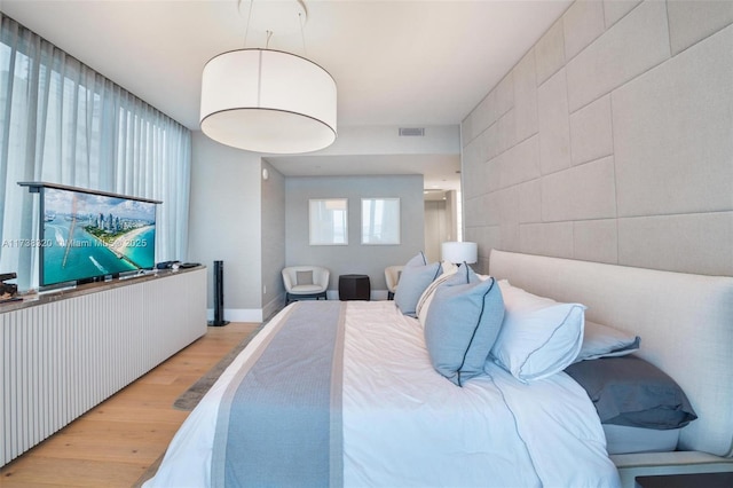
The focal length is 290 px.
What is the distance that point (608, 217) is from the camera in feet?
5.37

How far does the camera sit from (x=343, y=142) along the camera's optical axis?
410 centimetres

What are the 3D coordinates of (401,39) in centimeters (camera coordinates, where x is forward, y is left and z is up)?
(224, -27, 157)

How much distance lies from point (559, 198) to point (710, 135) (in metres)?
0.88

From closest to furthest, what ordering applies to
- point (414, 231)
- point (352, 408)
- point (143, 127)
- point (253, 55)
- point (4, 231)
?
1. point (352, 408)
2. point (253, 55)
3. point (4, 231)
4. point (143, 127)
5. point (414, 231)

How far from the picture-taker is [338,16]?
1.99 meters

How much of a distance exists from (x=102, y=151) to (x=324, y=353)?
2.91 meters

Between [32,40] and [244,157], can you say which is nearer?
[32,40]

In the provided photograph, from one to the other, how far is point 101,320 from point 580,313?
3018 millimetres

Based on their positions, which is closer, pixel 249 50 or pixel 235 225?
pixel 249 50

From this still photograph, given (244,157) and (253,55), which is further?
(244,157)

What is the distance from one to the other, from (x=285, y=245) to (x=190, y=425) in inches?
182

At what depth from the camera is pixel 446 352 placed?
133cm

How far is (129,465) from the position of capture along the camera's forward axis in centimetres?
159

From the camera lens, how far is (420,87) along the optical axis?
3.00 m

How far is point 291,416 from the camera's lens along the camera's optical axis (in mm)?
1078

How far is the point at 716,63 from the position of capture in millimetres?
1121

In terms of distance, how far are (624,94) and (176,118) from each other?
174 inches

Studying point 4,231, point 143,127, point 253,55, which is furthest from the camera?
point 143,127

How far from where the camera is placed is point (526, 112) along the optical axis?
2395mm

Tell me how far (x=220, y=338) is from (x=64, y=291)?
182 centimetres

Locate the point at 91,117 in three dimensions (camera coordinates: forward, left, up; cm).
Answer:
(260, 246, 113)

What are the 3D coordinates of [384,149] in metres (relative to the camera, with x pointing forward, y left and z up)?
(4.12, -0.25, 1.34)
